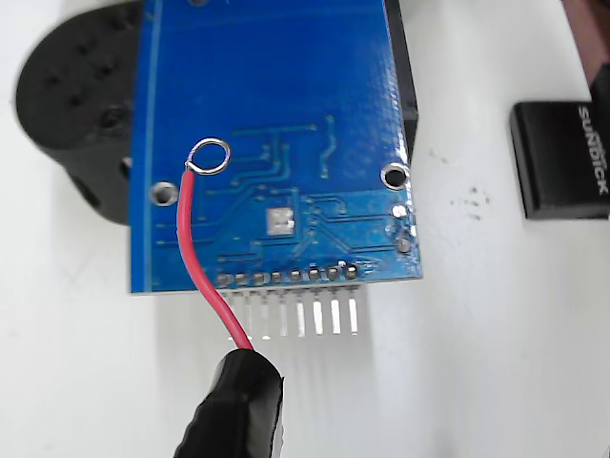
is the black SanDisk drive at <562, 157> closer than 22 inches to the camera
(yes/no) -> Yes
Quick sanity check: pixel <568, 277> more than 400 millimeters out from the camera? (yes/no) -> No
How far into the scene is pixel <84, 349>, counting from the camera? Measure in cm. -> 27 centimeters
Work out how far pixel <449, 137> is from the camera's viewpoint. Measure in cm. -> 29 centimeters
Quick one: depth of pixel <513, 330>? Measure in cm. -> 26 centimeters
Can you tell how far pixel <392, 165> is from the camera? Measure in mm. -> 200 millimeters
